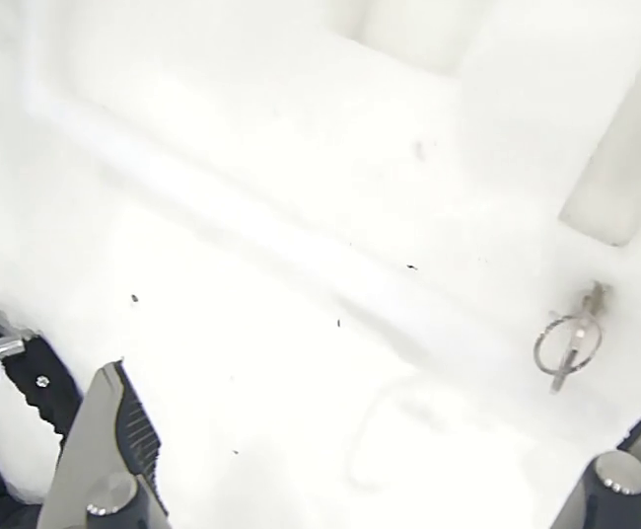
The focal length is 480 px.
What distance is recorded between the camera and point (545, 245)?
0.143 metres

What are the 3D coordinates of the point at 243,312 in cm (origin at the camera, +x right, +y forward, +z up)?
(-4.2, 25.2, -2.5)

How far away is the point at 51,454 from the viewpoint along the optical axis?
0.373 metres

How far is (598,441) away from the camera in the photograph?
169mm

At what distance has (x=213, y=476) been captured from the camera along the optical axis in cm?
28.8

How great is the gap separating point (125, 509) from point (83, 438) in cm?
2.9

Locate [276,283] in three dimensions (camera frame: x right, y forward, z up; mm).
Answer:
(-23, 238, -10)

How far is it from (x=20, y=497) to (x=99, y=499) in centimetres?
44.0

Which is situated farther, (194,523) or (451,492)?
(194,523)

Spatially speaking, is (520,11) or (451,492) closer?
(520,11)

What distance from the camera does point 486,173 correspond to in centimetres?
14.9

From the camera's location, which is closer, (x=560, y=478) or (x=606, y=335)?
(x=606, y=335)

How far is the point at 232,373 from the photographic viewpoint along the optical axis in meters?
0.264

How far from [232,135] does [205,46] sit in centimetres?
3.4

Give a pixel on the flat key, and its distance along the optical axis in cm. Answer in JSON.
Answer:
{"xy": [572, 346], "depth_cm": 13.9}

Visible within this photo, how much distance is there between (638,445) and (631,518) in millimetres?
16

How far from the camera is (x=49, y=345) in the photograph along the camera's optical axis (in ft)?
1.128

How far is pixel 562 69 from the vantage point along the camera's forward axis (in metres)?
0.135
